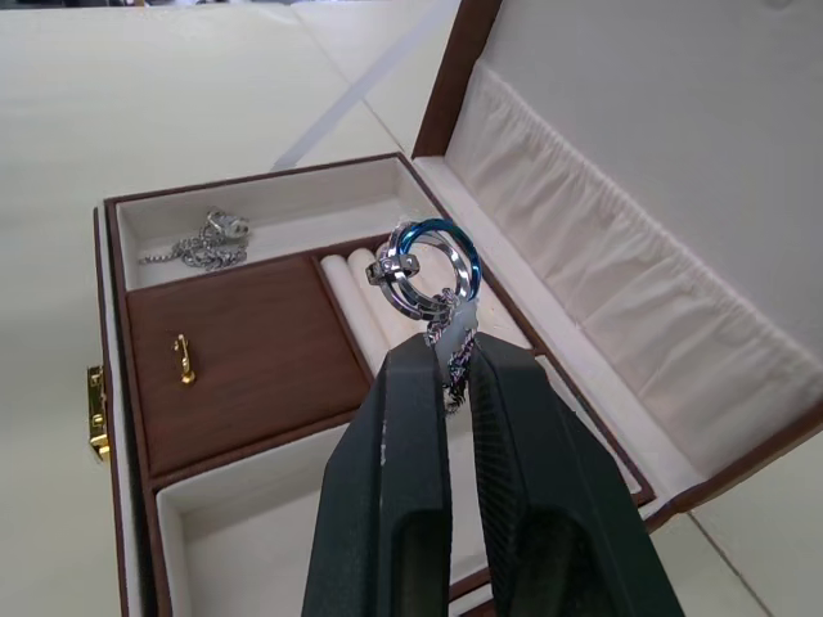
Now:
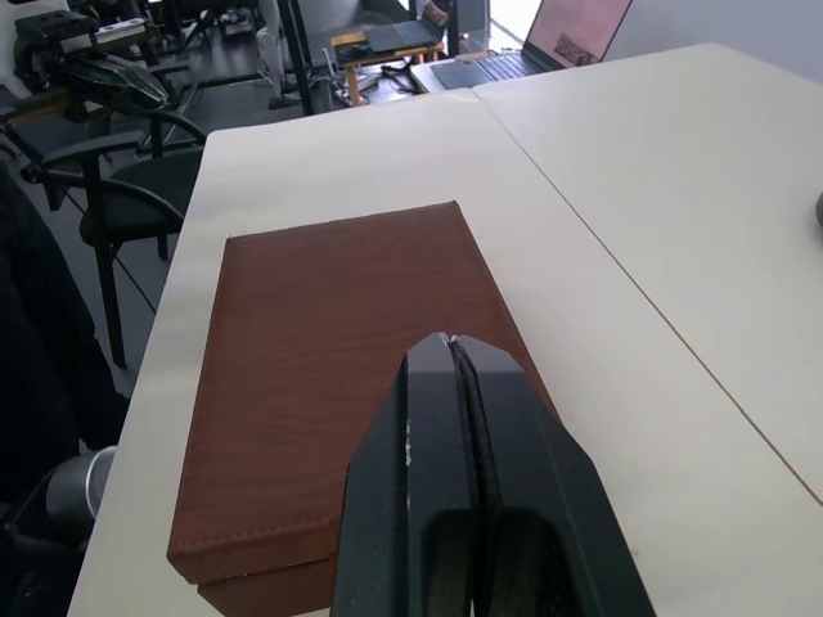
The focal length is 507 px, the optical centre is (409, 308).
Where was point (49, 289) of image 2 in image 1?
out of view
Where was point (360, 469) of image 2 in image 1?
on the gripper
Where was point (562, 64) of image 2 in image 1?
out of view
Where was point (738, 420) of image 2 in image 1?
hidden
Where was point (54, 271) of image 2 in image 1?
out of view
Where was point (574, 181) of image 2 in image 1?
hidden
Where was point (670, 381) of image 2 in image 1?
hidden
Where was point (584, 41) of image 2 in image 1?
out of view
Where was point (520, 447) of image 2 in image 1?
on the gripper
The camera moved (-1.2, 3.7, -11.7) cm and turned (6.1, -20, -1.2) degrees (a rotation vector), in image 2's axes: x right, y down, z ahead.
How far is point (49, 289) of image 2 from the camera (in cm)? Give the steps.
Same point in image 1: out of view, so can't triangulate
Depth ≈ 86.1 cm
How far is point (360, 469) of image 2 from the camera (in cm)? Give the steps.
Same point in image 1: it moves with the camera, so can't triangulate
Depth ≈ 6.4 cm
